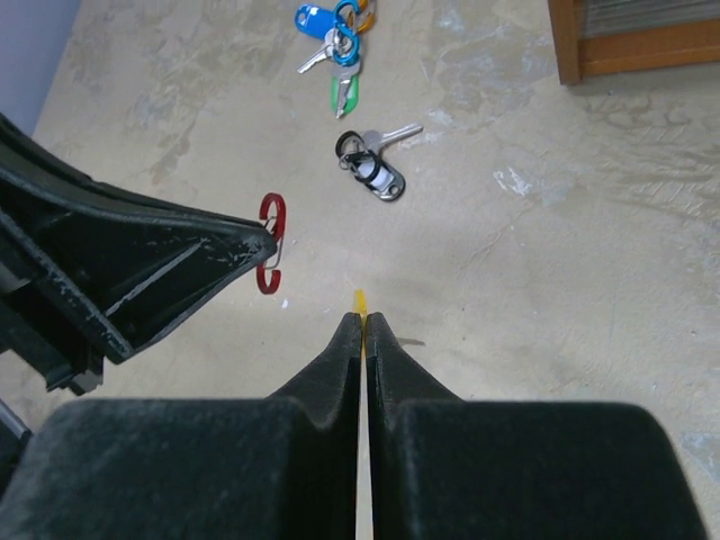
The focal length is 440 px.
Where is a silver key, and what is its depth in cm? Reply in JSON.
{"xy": [376, 141], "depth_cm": 31.9}
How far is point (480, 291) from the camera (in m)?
0.268
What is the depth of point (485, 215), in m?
0.274
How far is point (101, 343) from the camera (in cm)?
17.5
